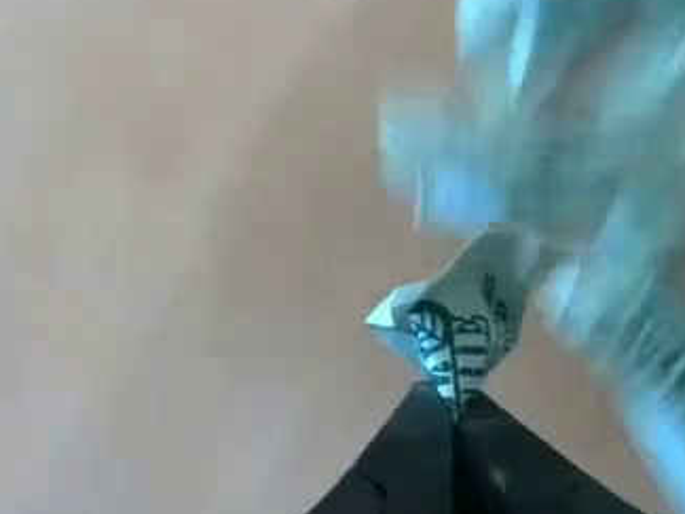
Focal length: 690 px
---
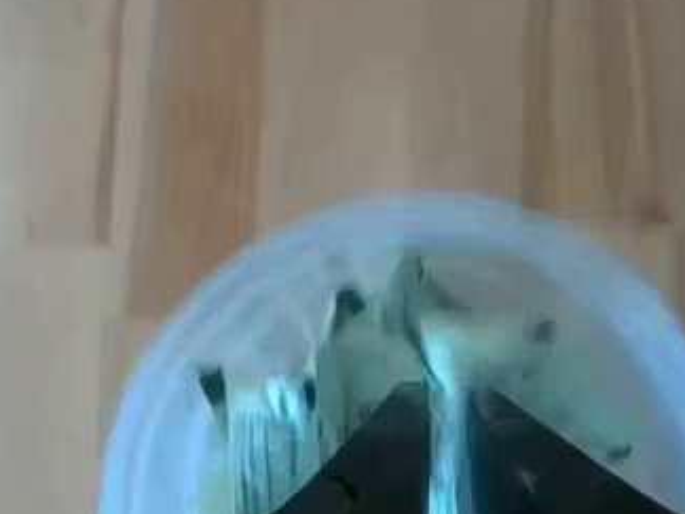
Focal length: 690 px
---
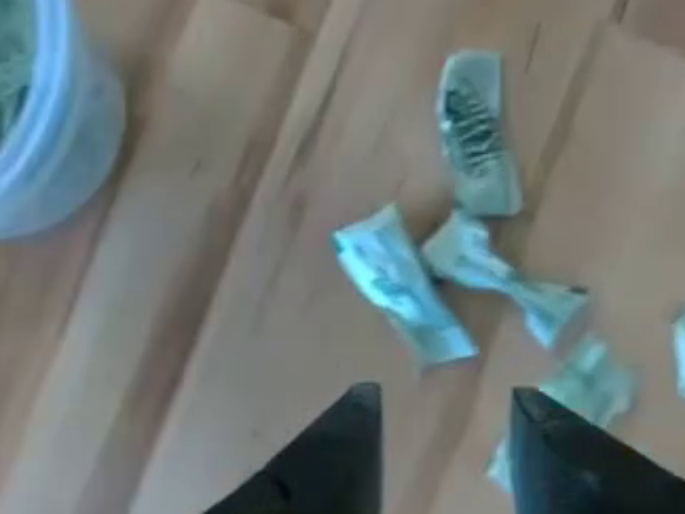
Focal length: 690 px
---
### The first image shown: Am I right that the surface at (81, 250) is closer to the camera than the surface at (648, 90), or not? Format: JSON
{"answer": false}

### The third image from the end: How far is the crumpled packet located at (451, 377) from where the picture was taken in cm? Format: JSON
{"answer_cm": 10.3}

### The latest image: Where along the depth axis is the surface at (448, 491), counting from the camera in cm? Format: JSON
{"answer_cm": 23.6}

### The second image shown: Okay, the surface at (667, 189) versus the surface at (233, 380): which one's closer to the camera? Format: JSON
{"answer": "surface at (233, 380)"}

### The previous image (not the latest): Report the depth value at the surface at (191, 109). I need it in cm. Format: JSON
{"answer_cm": 21.4}

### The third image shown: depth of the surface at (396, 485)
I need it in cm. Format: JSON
{"answer_cm": 23.7}

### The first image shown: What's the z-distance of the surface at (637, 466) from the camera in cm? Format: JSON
{"answer_cm": 13.4}

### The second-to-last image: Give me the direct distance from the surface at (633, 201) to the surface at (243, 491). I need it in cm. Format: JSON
{"answer_cm": 14.5}

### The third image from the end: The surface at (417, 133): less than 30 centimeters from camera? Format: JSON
{"answer": true}

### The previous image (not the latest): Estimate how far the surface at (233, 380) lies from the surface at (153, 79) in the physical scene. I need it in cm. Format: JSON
{"answer_cm": 12.8}

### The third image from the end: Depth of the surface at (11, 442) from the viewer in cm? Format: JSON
{"answer_cm": 17.5}

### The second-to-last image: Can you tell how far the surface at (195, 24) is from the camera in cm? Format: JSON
{"answer_cm": 21.8}

